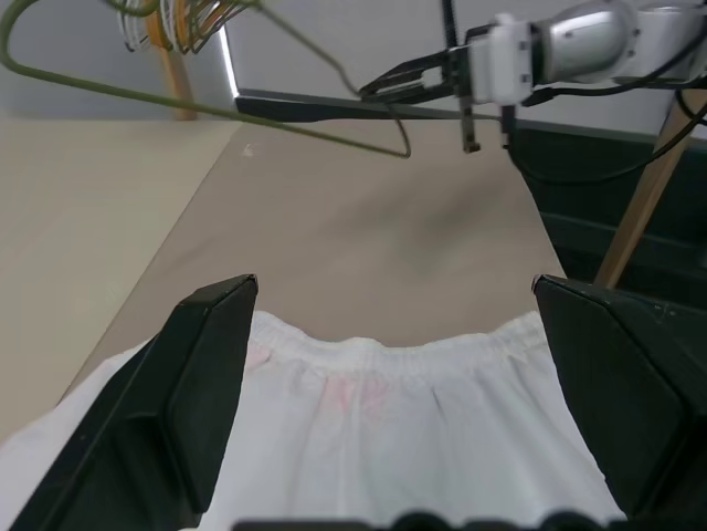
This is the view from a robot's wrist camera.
the spot at (686, 71) depth value: 30.9 cm
relative depth the spot at (156, 297) wrt the spot at (566, 330): 27.4 cm
more distant: the spot at (171, 253) or the spot at (545, 489): The spot at (171, 253)
nearest to cam (the spot at (438, 248)|the spot at (649, 406)): The spot at (649, 406)
distance the spot at (156, 297) to the spot at (686, 71): 44.4 cm
Distance (the spot at (566, 330), the spot at (438, 248)): 31.7 cm
